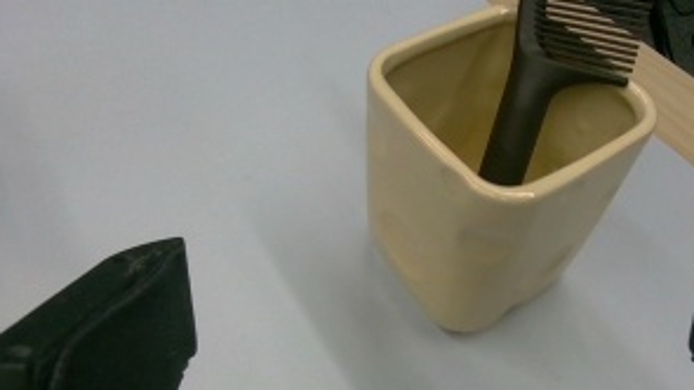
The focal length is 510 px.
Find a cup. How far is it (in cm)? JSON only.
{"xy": [478, 240], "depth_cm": 16.6}
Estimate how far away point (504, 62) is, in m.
0.219
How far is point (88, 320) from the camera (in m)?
0.061
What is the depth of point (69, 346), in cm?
5.7
